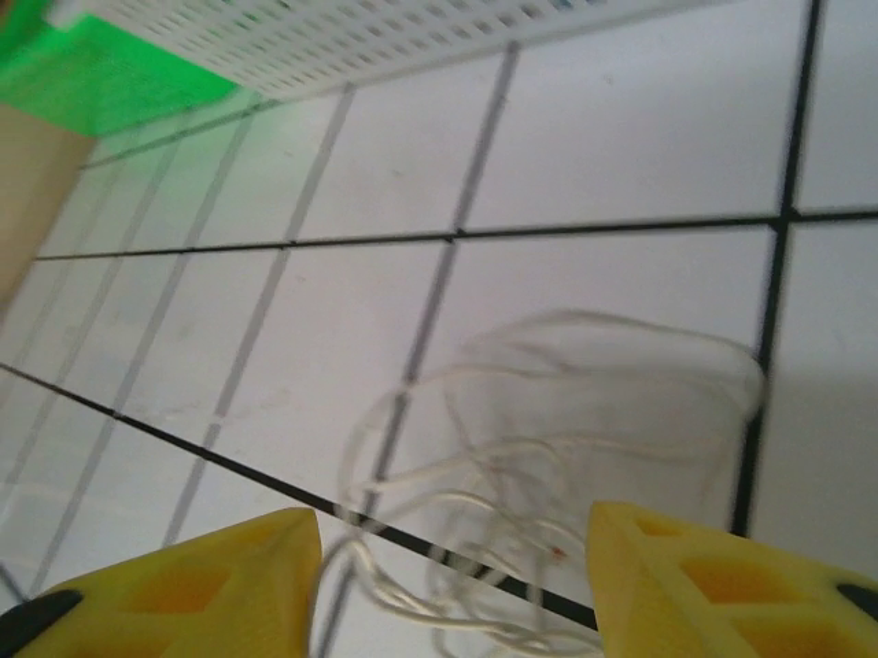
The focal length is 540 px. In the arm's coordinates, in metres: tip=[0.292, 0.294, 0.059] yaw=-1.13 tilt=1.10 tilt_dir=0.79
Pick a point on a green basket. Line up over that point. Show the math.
Green basket: at (89, 78)
Where the gripper would land: (567, 564)
Gap right in the image ≈ -0.266 m
Gap up in the image ≈ 0.322 m
Image right, in the arm's axes = (cos(yaw), sin(yaw)) = (cos(-1.13), sin(-1.13)) = (0.427, -0.904)
Image up, in the arm's axes = (-sin(yaw), cos(yaw)) = (0.904, 0.427)
Move = gap right * image right + gap up * image up = -0.266 * (0.427, -0.904) + 0.322 * (0.904, 0.427) = (0.178, 0.378) m
Goal = tip + move = (0.292, 0.294) + (0.178, 0.378) = (0.470, 0.672) m
Distance to move = sqrt(0.178^2 + 0.378^2) = 0.418 m
Already lined up (within 0.02 m)? 0.418 >= 0.02, so no
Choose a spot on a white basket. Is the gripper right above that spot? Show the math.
White basket: at (284, 48)
Where the gripper would land: (567, 564)
Gap right in the image ≈ -0.079 m
Gap up in the image ≈ 0.213 m
Image right, in the arm's axes = (cos(yaw), sin(yaw)) = (cos(-1.13), sin(-1.13)) = (0.427, -0.904)
Image up, in the arm's axes = (-sin(yaw), cos(yaw)) = (0.904, 0.427)
Move = gap right * image right + gap up * image up = -0.079 * (0.427, -0.904) + 0.213 * (0.904, 0.427) = (0.159, 0.162) m
Goal = tip + move = (0.292, 0.294) + (0.159, 0.162) = (0.451, 0.456) m
Distance to move = sqrt(0.159^2 + 0.162^2) = 0.227 m
Lined up (within 0.02 m)? 0.227 >= 0.02, so no
